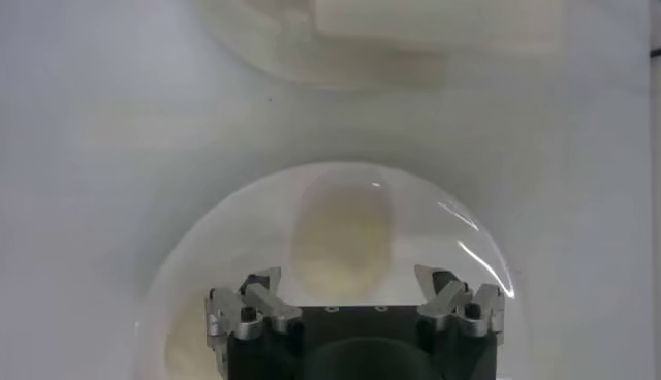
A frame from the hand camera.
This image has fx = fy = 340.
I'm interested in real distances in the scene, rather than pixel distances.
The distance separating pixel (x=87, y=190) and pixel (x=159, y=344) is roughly 124 millimeters.
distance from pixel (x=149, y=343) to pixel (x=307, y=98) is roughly 215 millimeters
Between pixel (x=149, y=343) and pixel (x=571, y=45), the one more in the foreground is pixel (x=149, y=343).
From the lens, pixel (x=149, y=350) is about 243 millimeters away.
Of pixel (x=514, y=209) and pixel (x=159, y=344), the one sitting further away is pixel (x=514, y=209).
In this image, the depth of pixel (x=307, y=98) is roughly 261 millimeters.
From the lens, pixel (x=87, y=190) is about 247 millimeters away.
